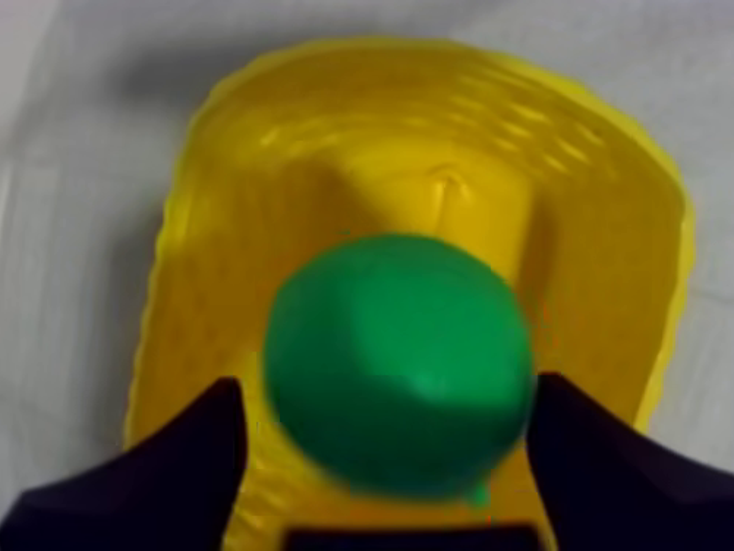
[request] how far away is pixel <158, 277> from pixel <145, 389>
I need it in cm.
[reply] ~4.4 cm
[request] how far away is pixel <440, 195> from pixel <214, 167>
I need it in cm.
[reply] ~12.9 cm
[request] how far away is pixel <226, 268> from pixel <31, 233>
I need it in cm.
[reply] ~19.5 cm
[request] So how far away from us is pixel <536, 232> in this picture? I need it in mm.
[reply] ~291 mm
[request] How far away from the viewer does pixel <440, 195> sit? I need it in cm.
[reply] ~30.1 cm
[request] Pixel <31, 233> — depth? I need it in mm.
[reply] ~340 mm
